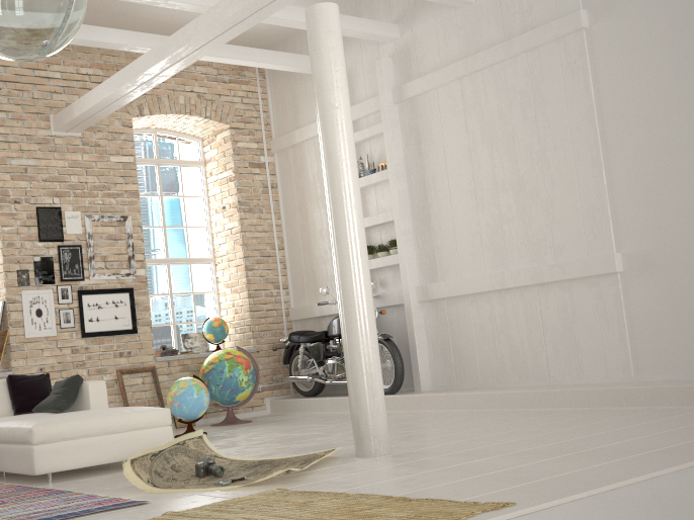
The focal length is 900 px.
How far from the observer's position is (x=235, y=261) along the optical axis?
11.6 metres

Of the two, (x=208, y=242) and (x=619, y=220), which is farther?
(x=208, y=242)

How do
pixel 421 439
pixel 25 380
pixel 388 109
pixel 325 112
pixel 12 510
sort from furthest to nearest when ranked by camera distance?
1. pixel 388 109
2. pixel 25 380
3. pixel 421 439
4. pixel 325 112
5. pixel 12 510

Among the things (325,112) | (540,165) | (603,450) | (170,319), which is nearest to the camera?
(603,450)

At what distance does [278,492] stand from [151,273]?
22.5ft

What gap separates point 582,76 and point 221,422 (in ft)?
17.2

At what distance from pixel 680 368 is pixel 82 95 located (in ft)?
22.4

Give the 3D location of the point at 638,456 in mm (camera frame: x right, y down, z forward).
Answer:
(1537, 1052, 5051)

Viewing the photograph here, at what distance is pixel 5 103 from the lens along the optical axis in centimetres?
954

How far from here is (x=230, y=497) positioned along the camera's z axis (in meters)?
4.80

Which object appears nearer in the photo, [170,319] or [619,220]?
[619,220]

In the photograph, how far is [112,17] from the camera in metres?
10.2

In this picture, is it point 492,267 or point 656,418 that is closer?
point 656,418

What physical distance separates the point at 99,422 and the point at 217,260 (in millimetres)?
5607

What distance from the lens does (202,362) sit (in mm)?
10767

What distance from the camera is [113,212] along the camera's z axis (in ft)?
33.6

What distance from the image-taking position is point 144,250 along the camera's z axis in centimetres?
1045

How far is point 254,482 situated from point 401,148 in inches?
234

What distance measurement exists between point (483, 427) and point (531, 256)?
7.76 ft

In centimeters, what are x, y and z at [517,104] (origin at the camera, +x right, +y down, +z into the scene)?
(164, -152, 921)

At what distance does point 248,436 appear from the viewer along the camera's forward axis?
27.5 ft

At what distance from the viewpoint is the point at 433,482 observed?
4.75 meters

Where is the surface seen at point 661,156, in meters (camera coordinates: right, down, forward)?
(2.64, -0.88, 8.17)
